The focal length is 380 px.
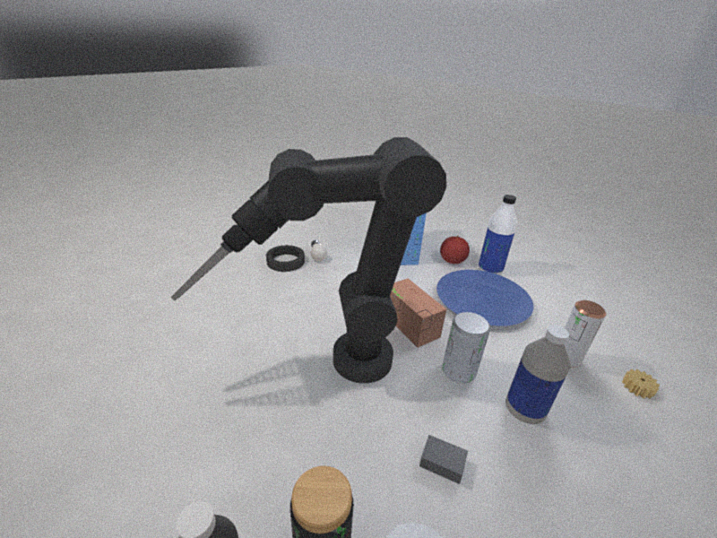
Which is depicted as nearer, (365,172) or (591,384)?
(365,172)

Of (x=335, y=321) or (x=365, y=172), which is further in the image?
(x=335, y=321)

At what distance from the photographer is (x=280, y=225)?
613 millimetres

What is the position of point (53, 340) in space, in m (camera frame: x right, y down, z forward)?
(-0.603, 0.141, 0.760)

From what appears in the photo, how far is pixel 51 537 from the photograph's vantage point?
47.7 centimetres

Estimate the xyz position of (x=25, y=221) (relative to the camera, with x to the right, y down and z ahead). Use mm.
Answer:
(-1015, -143, 1172)

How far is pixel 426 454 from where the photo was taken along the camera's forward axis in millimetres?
570

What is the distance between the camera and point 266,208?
0.588 metres

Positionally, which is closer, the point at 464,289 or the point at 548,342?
the point at 548,342

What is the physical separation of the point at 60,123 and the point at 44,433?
228.5cm

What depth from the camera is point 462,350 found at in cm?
67.4

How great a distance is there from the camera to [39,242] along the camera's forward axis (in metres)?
1.073

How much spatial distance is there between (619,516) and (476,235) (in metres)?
0.842

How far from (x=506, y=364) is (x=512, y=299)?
0.224 meters

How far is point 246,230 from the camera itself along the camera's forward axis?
58.5 centimetres

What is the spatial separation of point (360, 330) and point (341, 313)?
0.235 meters

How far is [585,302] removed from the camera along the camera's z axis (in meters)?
0.725
